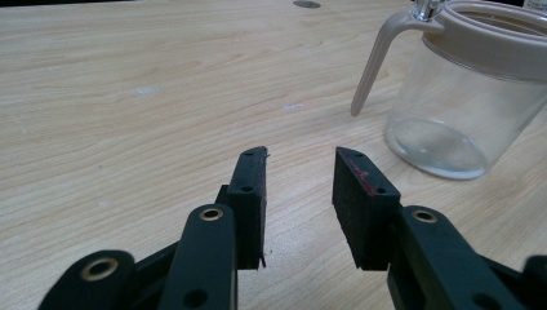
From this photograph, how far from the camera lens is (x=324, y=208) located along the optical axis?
0.544 feet

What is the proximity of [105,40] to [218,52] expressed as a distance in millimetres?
127

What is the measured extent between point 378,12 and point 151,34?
15.11 inches

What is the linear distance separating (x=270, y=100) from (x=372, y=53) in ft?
0.323

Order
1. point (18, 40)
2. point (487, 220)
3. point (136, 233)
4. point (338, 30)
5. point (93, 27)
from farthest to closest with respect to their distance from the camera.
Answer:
point (338, 30) > point (93, 27) > point (18, 40) > point (487, 220) > point (136, 233)

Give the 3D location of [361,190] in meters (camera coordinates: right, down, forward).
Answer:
(0.024, 0.010, 0.077)

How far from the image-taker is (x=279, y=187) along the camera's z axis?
175 millimetres

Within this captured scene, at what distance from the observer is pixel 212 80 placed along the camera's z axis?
0.266m

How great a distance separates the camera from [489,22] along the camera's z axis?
17.9 cm

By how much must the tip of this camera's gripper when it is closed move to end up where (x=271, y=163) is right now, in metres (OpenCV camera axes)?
(-0.011, -0.002, 0.076)

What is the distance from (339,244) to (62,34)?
1.209 feet

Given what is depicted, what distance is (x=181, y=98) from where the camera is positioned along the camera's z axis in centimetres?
23.8

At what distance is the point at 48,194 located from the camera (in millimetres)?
157

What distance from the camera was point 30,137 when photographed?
0.619ft

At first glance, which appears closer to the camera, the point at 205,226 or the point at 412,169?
the point at 205,226

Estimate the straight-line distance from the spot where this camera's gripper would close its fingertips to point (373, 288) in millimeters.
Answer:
71

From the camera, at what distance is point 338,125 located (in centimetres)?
22.9

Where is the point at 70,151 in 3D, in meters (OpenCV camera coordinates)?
(-0.133, -0.002, 0.182)

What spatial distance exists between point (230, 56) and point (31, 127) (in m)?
0.189

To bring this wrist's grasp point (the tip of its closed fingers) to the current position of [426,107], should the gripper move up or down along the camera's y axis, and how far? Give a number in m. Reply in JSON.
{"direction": "up", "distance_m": 0.038}

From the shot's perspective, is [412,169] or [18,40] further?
[18,40]

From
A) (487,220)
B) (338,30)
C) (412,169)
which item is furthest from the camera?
(338,30)

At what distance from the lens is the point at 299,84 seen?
0.900 feet

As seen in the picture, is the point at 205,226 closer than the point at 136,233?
Yes

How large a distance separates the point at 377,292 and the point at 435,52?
0.136 m

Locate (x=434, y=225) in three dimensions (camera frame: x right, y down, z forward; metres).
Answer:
(0.037, 0.016, 0.065)

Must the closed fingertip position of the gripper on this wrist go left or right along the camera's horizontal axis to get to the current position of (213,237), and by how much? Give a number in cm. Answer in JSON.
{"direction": "left", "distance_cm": 2.3}
